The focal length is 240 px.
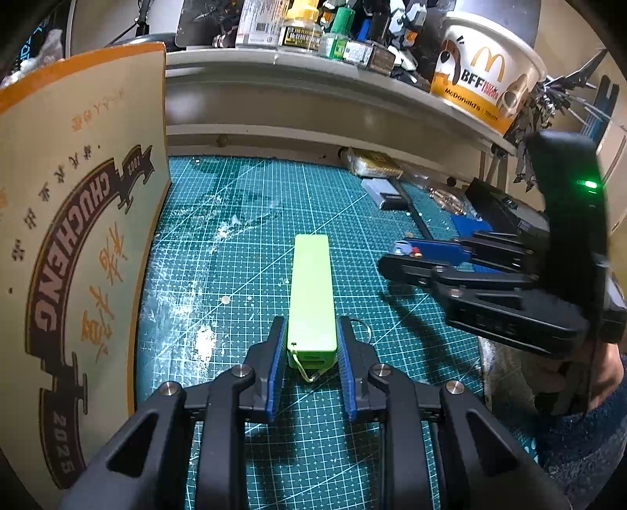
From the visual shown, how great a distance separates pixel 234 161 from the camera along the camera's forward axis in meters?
0.275

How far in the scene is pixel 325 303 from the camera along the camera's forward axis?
133mm

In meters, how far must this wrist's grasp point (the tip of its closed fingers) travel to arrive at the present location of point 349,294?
0.061

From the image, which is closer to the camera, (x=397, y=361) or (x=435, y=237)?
(x=397, y=361)

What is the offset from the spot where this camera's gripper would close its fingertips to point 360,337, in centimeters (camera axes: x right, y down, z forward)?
(3.4, 1.7, 3.1)

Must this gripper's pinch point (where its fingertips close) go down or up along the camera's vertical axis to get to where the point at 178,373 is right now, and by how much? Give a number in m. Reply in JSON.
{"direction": "down", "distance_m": 0.031}

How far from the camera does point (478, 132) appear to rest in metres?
0.252

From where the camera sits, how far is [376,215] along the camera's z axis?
0.259 m

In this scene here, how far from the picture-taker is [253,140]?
0.307m

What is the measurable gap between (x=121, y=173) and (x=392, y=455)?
0.582 feet

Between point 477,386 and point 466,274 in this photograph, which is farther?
point 477,386

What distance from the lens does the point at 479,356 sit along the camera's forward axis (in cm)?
16.8

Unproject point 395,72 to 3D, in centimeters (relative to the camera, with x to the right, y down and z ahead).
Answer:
(10.7, -24.5, 22.6)

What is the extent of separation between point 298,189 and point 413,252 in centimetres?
14.5

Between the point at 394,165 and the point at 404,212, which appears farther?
the point at 394,165

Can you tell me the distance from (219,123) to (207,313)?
27.9cm

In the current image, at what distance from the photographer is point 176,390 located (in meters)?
0.064

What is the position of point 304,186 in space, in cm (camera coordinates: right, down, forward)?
(-1.0, -8.8, 26.6)

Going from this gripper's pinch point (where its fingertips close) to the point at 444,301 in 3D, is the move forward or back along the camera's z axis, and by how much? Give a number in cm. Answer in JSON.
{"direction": "back", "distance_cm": 2.1}

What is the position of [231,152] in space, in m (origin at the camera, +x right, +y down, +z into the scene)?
(-0.110, -0.149, 0.288)

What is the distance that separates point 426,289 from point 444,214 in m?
0.165

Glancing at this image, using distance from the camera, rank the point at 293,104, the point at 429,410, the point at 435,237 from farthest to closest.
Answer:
the point at 293,104 > the point at 435,237 > the point at 429,410

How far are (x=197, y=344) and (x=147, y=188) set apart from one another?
12.4cm

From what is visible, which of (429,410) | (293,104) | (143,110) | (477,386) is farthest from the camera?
(293,104)

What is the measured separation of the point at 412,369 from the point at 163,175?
0.885ft

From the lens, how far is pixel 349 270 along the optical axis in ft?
0.654

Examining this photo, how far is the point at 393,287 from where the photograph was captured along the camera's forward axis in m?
0.197
